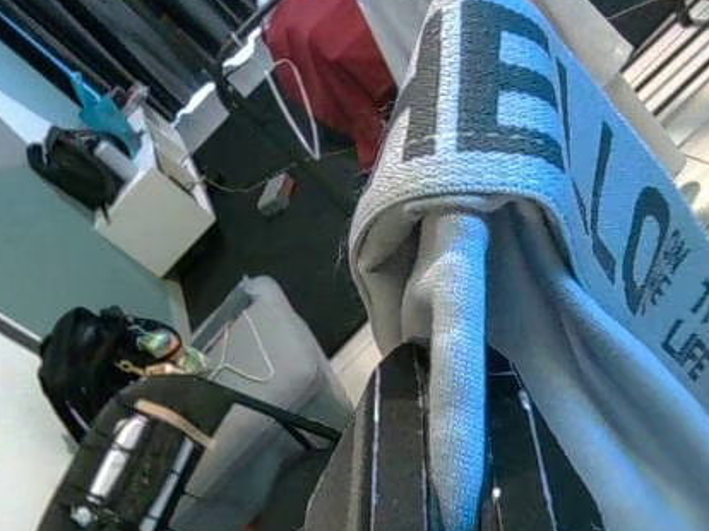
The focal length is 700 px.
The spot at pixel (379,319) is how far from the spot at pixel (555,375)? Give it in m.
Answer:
approx 0.031 metres
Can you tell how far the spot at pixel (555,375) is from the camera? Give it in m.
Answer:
0.115 metres.
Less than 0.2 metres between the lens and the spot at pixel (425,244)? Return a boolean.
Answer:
true
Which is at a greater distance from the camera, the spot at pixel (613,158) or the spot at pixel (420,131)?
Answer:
The spot at pixel (613,158) is the farther one.
